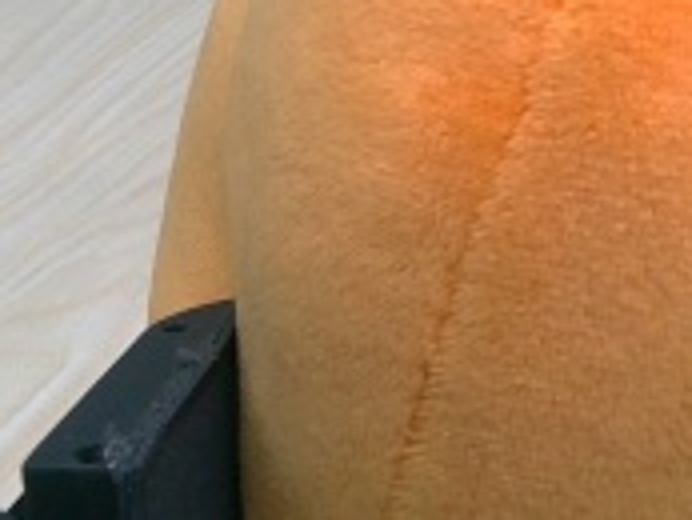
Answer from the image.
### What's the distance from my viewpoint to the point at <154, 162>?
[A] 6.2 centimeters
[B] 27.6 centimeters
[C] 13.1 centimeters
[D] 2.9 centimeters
[B]

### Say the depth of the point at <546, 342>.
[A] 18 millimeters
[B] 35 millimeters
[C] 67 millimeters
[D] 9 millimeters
[C]

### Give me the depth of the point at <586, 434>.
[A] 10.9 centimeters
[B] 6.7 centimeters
[B]

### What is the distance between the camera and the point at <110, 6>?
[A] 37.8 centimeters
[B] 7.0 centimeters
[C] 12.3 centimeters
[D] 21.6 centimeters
[A]

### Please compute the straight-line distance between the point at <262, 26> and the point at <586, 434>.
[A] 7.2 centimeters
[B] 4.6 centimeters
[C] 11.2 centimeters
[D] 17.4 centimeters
[B]

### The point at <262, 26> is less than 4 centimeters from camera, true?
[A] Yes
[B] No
[B]

